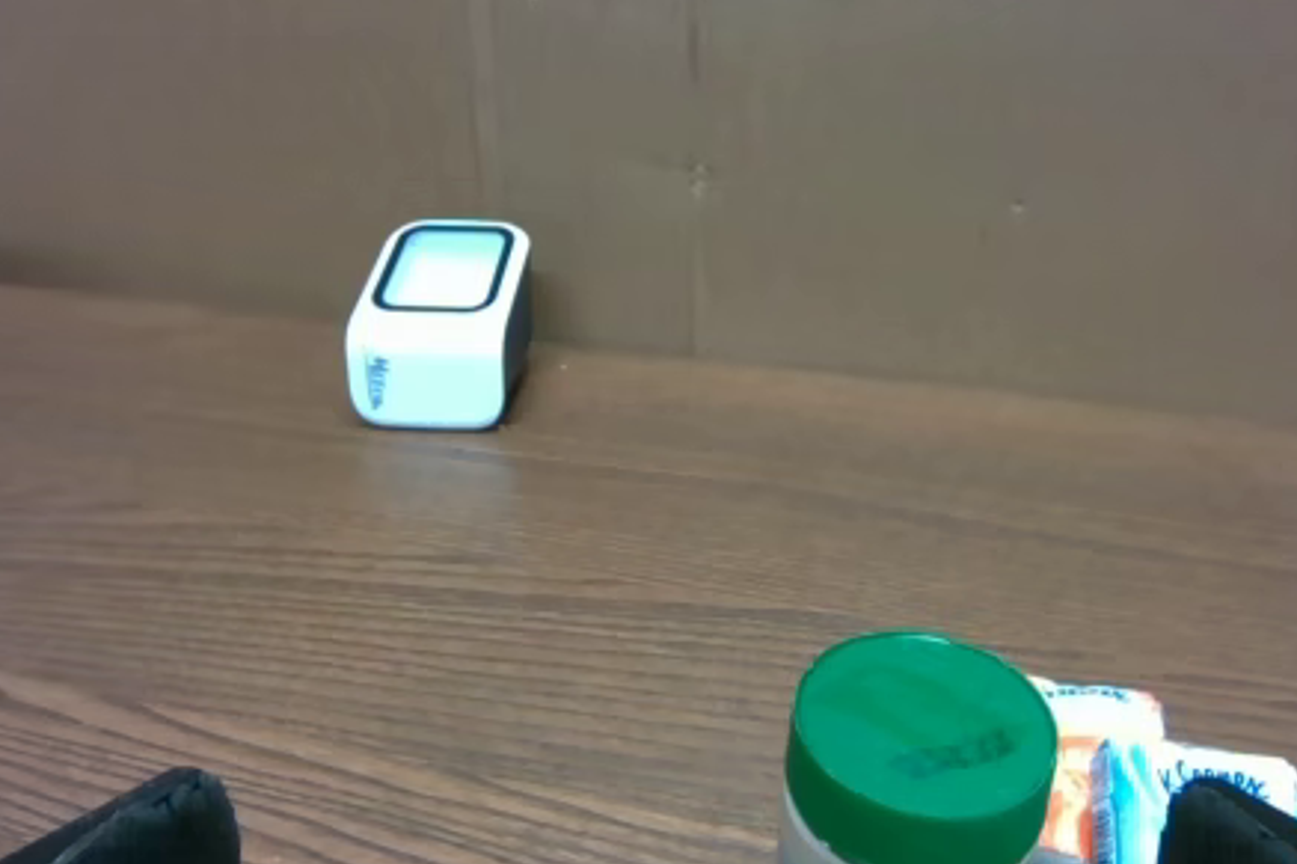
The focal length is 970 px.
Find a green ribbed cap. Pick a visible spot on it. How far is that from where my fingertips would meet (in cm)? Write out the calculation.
Where the fingertips would meet: at (702, 821), depth: about 9.5 cm
Green ribbed cap: at (921, 752), depth: about 22.7 cm
Ahead = object depth - fingertip depth = 22.7 - 9.5 = 13.2 cm
Right of the fingertips: about 5.2 cm
Down from the fingertips: about 3.2 cm
Straight-line distance = sqrt(ahead^2 + right^2 + down^2) = sqrt(13.2^2 + 5.2^2 + 3.2^2) = 14.5 cm
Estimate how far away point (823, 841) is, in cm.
23.0
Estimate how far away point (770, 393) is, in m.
0.60
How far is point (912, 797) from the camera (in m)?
0.22
